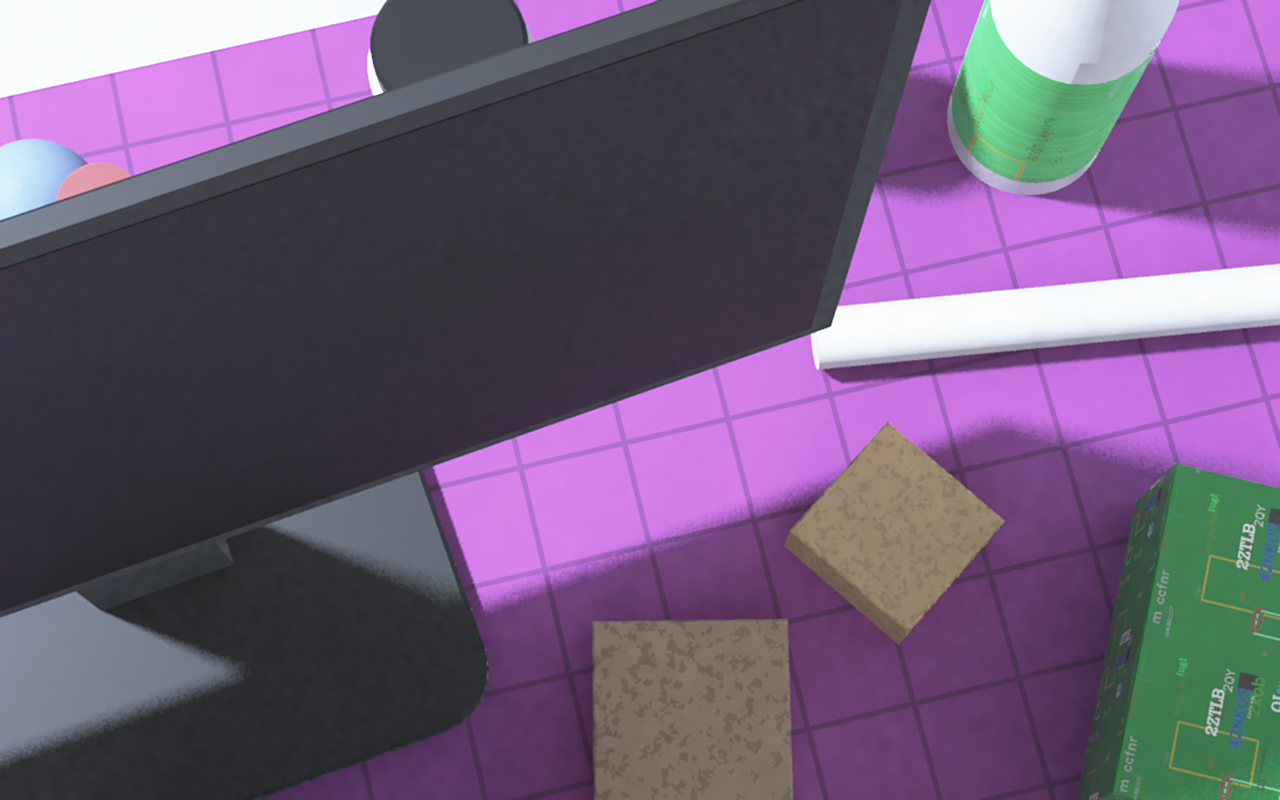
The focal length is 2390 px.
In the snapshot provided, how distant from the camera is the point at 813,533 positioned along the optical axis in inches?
36.59

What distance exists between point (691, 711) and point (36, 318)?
0.401 metres

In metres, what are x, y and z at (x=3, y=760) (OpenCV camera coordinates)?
(-0.247, 0.140, 0.928)

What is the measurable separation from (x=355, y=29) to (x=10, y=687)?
0.308 metres

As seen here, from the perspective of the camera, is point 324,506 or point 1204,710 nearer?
point 1204,710

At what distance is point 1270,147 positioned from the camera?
1.005m

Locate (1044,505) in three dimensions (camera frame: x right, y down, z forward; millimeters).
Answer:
(164, 43, 966)

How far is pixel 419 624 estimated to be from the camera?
3.092ft

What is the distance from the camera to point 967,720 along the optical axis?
0.945 meters

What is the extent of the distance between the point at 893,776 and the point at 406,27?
1.133 feet

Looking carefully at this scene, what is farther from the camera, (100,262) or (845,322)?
(845,322)

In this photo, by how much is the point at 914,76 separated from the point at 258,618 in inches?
13.96

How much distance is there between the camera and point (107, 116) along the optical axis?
100.5 cm

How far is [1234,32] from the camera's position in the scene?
3.339ft

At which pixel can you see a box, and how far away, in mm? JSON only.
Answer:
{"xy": [893, 532], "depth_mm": 930}

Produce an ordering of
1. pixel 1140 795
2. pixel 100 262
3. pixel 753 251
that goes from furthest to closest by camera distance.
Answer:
pixel 1140 795 > pixel 753 251 > pixel 100 262

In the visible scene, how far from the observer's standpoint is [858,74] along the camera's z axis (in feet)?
2.070

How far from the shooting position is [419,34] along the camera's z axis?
2.855 ft
